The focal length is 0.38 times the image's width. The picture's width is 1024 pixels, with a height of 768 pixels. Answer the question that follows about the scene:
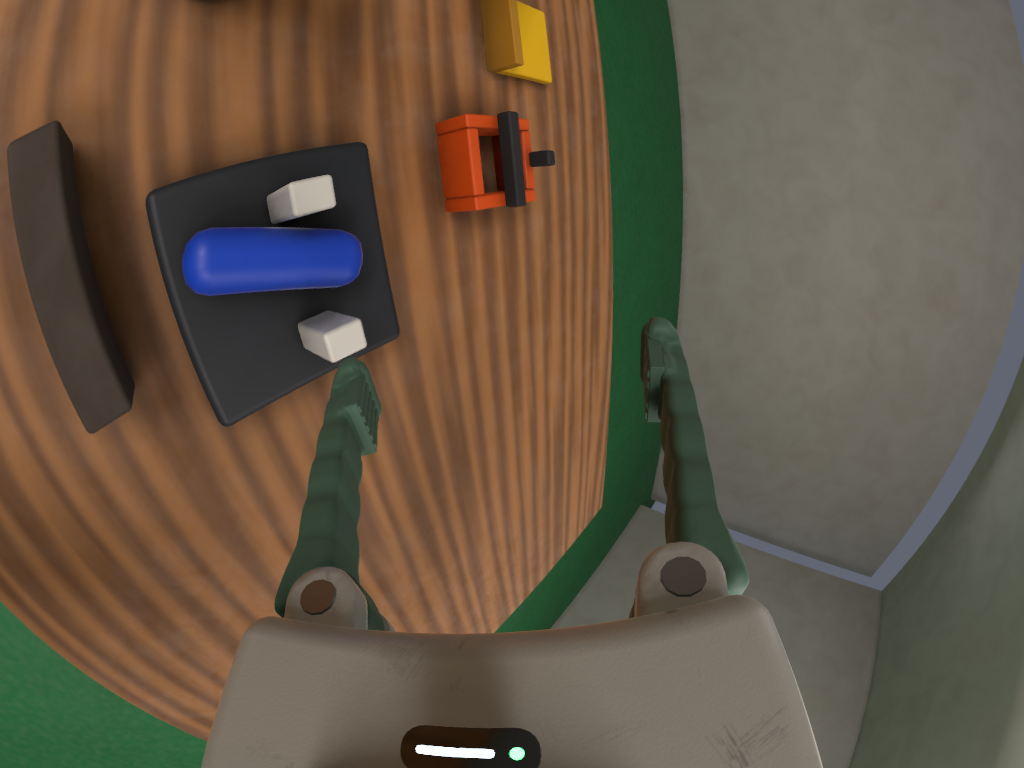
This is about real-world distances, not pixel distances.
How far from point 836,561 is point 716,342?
388.9 centimetres

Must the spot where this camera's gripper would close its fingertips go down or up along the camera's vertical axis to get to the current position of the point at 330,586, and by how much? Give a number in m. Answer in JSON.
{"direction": "down", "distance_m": 0.052}

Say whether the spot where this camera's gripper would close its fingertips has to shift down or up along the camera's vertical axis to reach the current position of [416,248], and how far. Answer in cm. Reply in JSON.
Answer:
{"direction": "up", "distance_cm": 12.8}

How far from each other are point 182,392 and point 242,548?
16.1 cm

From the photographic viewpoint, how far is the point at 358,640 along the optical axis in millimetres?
51

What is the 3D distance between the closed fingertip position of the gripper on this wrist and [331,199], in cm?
15.2

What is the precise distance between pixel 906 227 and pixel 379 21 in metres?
4.388

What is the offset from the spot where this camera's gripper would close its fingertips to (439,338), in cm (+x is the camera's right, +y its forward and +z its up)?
(-7.7, 24.6, 4.2)

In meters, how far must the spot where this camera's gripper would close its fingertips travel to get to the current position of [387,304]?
0.186

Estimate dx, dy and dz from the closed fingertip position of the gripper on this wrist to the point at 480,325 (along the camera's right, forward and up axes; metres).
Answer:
(-0.035, 0.293, 0.064)

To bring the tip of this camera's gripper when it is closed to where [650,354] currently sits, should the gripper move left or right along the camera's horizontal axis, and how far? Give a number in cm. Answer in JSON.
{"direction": "right", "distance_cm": 5.7}

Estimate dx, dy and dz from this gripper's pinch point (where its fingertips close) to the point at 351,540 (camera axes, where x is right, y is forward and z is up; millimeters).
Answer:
(-44, -76, -54)

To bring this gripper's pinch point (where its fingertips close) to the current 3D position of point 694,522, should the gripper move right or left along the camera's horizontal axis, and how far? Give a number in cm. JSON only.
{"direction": "right", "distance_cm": 4.5}

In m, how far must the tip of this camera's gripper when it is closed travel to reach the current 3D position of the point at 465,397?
0.311

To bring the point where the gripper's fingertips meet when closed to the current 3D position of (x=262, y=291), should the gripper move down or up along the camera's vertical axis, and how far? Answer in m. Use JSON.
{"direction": "up", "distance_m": 0.057}

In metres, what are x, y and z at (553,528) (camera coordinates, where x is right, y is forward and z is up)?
(0.093, 0.818, -0.322)

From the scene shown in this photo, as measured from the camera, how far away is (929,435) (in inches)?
97.44

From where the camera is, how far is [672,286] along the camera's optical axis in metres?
3.783

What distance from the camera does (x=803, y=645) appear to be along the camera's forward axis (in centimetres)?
281.4

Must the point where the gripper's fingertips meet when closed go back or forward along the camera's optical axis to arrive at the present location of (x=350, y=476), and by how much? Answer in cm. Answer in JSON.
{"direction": "back", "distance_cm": 5.5}
